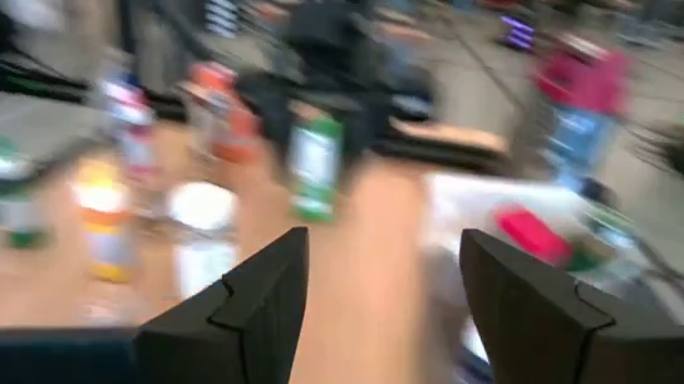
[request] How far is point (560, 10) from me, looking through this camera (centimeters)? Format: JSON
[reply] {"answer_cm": 490.6}
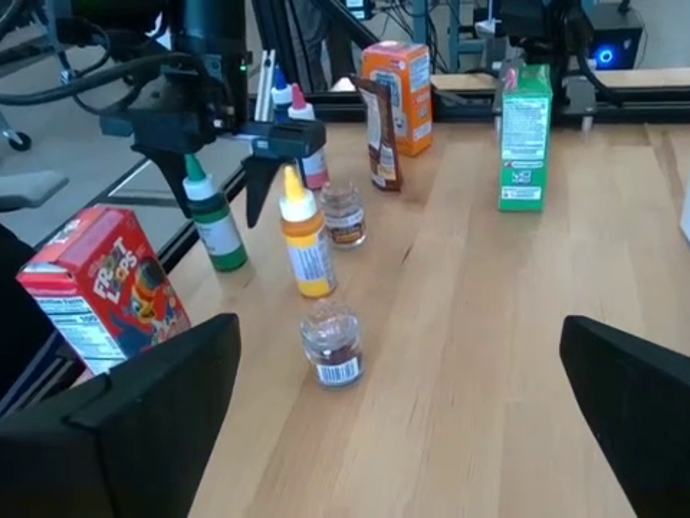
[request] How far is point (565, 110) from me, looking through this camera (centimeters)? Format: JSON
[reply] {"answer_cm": 57.0}
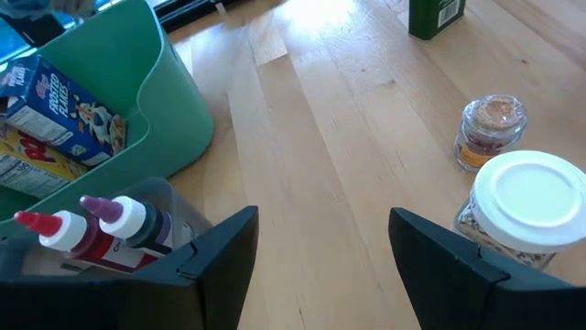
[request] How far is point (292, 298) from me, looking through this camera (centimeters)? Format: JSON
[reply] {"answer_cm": 23.9}
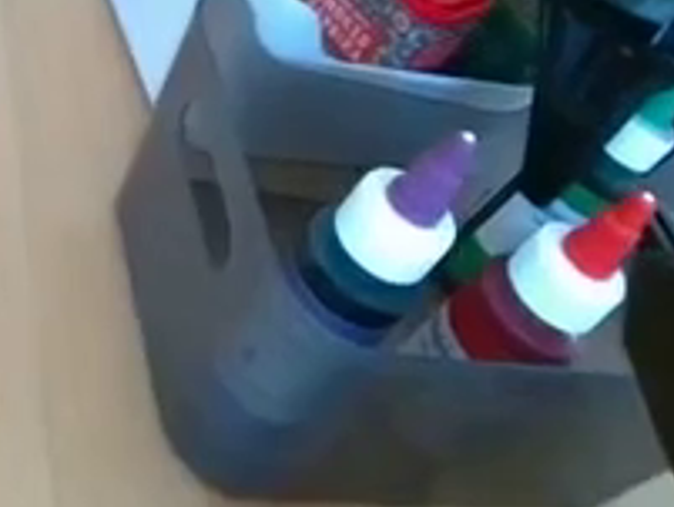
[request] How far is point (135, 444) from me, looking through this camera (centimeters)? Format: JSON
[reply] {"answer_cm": 31.3}
